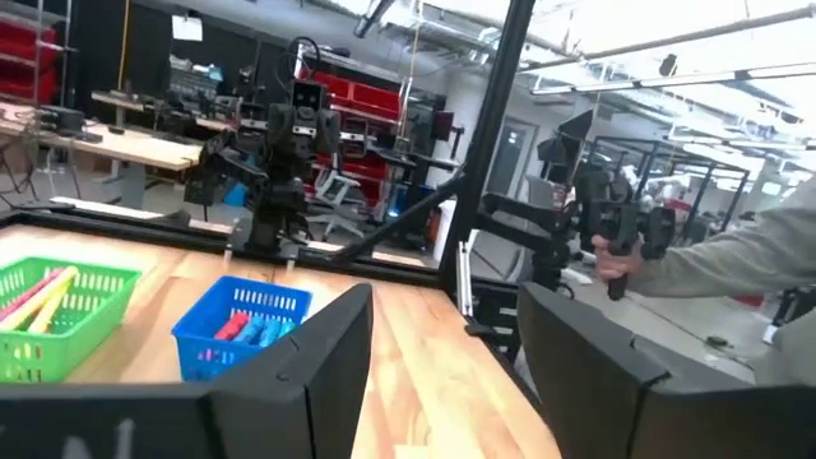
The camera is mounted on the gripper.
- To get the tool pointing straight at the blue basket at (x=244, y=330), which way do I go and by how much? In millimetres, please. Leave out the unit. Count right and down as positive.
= (-206, 214)
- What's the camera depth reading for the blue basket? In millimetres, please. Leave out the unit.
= 478
